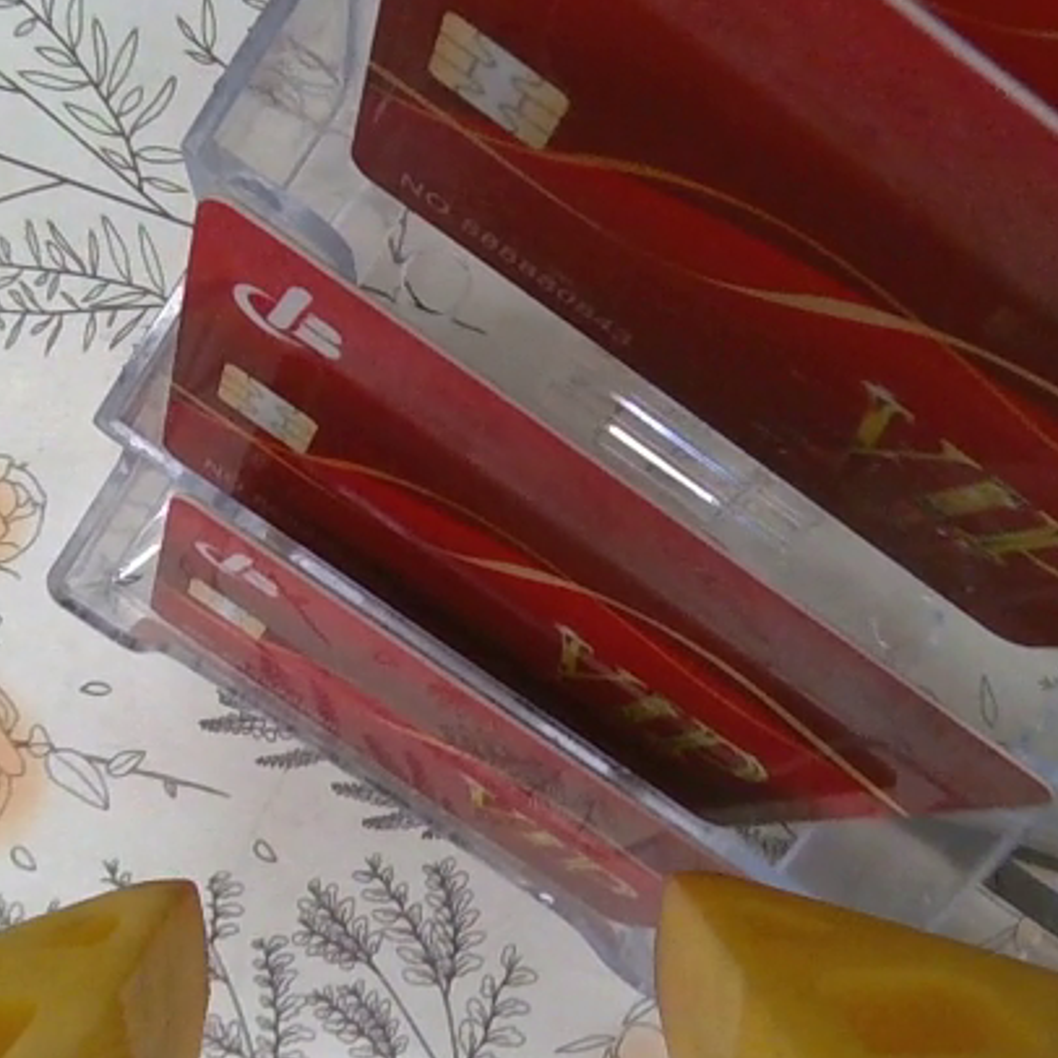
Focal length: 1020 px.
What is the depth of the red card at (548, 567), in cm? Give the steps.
True span: about 8.6 cm
Edge pixels: (183, 318), (906, 812)
Span in pixels = sqrt((906 - 183)^2 + (812 - 318)^2) = 876 px
Distance = focal length * true span / span in pixels = 1020 * 8.6 / 876 = 10.0 cm
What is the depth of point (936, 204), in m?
0.062
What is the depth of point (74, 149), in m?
0.145
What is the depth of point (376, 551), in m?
0.116
